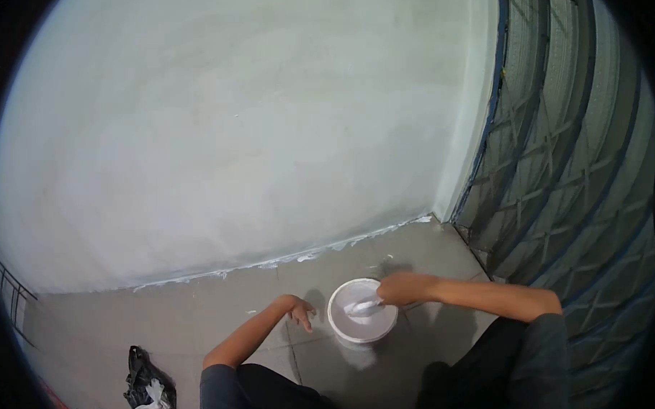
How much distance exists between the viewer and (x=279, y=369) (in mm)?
545

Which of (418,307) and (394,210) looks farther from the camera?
(394,210)

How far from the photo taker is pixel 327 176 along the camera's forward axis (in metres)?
0.68

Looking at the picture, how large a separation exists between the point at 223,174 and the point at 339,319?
584 mm

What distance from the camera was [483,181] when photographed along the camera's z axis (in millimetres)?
718

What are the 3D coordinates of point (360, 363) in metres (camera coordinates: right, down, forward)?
(0.099, 0.486, 0.544)

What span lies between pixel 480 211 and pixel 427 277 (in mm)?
663

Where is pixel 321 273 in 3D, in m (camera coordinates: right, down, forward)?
(-0.023, 0.263, 0.815)

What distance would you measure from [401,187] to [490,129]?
40.7cm

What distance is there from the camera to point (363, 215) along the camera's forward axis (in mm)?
852

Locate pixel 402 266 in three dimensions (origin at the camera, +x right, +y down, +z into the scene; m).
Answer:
(0.295, 0.245, 0.815)

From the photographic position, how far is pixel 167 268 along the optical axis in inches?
28.12

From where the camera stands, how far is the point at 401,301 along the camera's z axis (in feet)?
1.20

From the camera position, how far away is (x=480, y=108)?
1.793 feet

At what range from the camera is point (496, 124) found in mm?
568

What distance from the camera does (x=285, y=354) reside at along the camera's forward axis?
591mm

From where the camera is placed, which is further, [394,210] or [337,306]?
[394,210]

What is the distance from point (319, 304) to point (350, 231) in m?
0.32

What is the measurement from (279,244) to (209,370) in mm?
600

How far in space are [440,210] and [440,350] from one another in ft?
1.99
